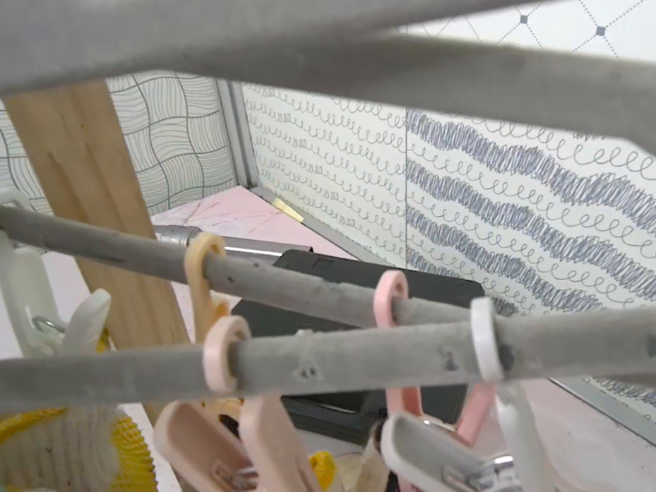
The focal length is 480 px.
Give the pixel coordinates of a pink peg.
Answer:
[251,464]

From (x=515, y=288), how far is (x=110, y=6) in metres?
0.474

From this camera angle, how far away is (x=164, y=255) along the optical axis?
0.471 ft

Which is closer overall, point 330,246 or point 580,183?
point 580,183

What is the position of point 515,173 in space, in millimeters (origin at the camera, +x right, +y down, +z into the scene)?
(180, -65, 433)

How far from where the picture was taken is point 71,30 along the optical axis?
0.240ft

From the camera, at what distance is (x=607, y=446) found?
36.5 cm

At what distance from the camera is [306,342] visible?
0.088m

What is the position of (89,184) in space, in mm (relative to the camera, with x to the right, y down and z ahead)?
(-77, -18, 179)

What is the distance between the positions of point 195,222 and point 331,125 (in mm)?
256

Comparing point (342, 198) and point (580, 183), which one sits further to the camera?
point (342, 198)

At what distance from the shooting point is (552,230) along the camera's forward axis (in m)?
0.417

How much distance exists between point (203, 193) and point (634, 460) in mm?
751

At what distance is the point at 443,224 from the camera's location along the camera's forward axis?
540 mm

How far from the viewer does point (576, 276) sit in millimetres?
412

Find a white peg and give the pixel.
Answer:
[470,471]

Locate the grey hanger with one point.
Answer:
(414, 348)

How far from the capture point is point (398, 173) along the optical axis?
575 millimetres

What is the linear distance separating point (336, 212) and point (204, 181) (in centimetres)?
27.5
